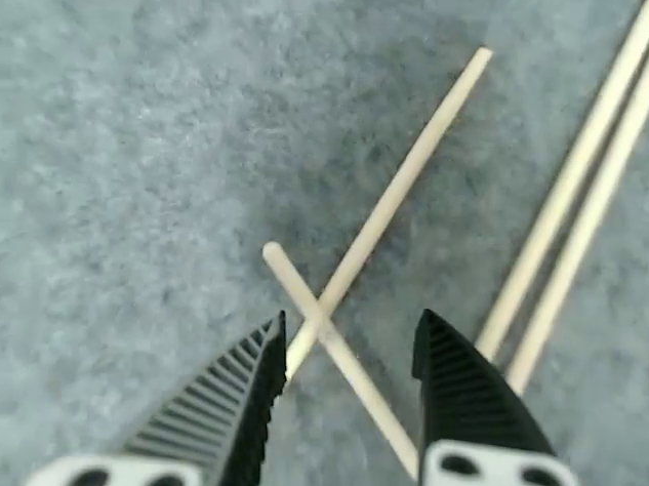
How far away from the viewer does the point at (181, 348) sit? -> 14.9 centimeters
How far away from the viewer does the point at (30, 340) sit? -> 14.9 centimeters
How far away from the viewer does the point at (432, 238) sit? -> 14.5 centimeters
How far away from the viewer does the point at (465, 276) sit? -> 14.6 centimeters
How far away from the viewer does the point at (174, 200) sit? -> 14.5 centimeters
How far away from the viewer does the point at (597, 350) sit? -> 14.7 centimeters
